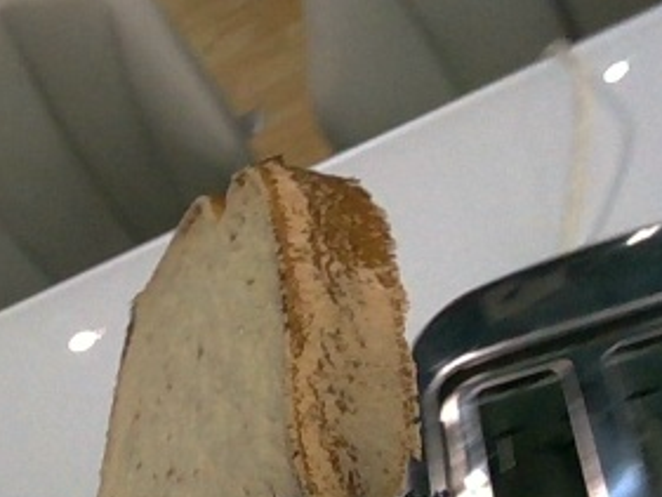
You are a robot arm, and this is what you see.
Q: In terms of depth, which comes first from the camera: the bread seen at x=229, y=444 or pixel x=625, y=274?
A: the bread seen at x=229, y=444
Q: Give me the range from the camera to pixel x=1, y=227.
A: 111.2 centimetres
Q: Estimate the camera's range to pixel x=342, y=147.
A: 86.2 centimetres
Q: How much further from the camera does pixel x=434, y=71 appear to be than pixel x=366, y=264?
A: 81.0 centimetres
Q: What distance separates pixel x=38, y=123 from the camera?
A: 103.8 centimetres
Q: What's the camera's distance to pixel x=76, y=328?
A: 84.1 centimetres
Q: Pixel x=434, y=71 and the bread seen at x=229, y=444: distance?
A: 84.6 centimetres
